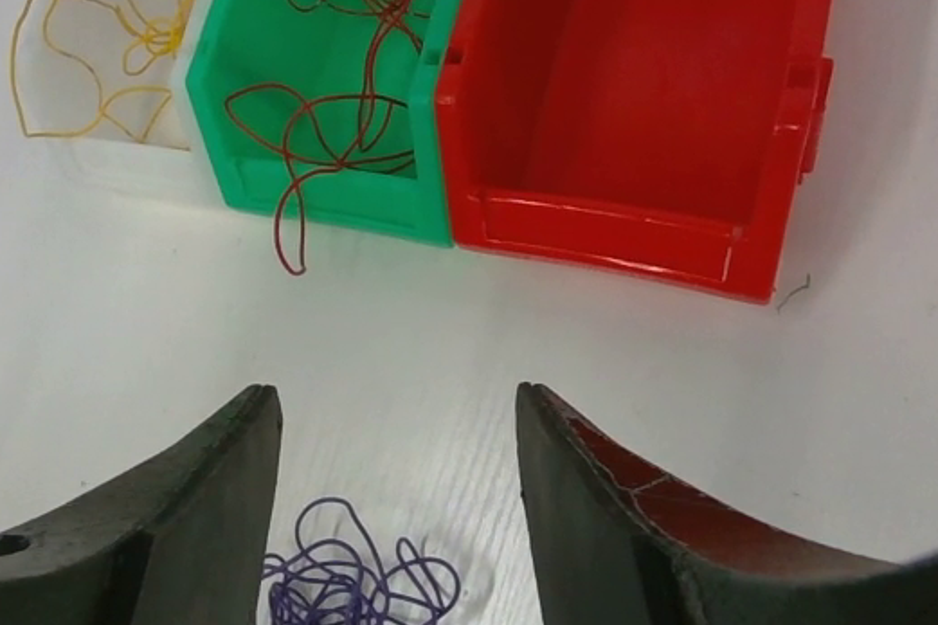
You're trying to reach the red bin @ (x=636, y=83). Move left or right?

Right.

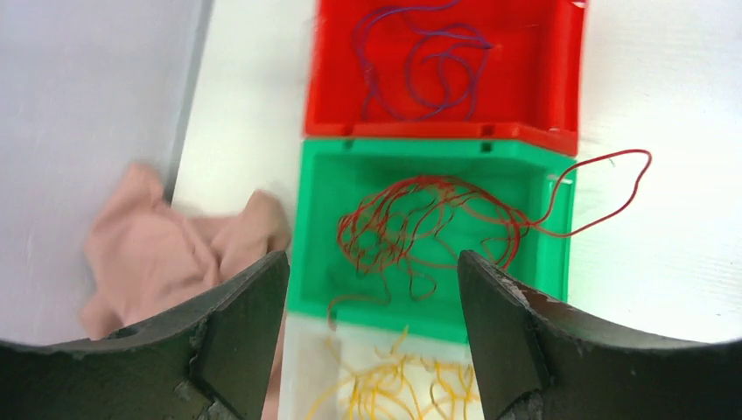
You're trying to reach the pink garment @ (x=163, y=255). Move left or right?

Left.

